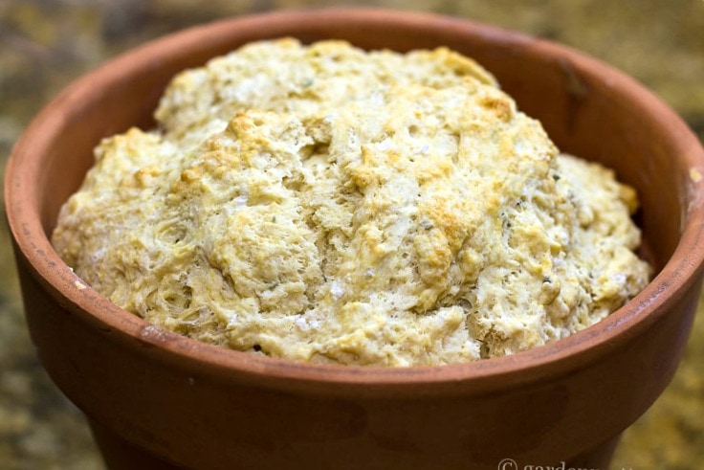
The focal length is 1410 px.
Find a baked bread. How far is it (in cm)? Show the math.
Pixel: (349, 211)
Edge pixels: (72, 196), (636, 235)
Span in pixels = √((636 − 72)² + (235 − 196)²) = 565 px
Physical span ≈ 13.5 cm
Distance = focal length × physical span ÷ span in pixels = 1410 × 13.5 ÷ 565 = 33.7 cm
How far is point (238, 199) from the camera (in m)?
0.334
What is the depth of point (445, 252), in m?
0.320
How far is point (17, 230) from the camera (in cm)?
33.6
